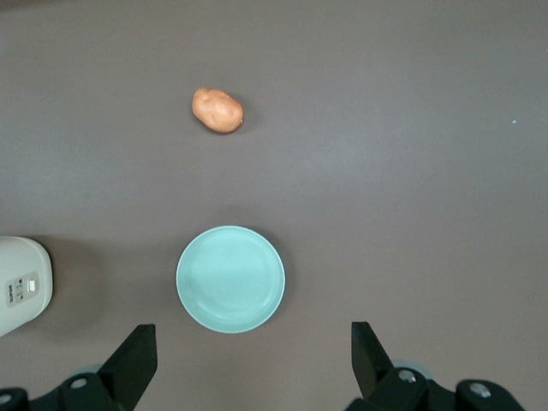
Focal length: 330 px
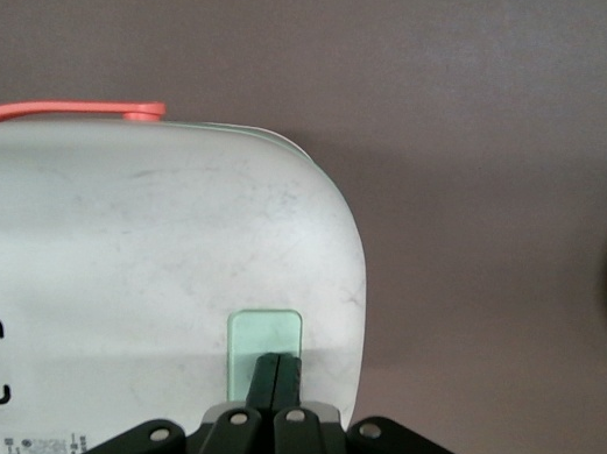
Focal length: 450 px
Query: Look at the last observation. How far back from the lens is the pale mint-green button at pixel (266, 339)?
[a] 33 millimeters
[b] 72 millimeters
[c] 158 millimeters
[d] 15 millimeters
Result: [c] 158 millimeters
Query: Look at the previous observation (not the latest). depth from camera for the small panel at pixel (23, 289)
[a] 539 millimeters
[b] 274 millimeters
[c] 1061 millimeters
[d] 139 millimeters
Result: [a] 539 millimeters
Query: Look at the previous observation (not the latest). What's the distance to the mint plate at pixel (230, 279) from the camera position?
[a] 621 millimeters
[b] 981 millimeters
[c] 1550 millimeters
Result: [a] 621 millimeters
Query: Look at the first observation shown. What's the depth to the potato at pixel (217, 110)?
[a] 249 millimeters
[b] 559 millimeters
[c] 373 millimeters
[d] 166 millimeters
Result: [b] 559 millimeters
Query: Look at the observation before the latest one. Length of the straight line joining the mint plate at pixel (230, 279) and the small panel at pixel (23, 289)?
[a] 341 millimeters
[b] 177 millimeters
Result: [a] 341 millimeters
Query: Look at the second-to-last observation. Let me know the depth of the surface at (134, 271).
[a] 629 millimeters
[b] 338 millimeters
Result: [a] 629 millimeters
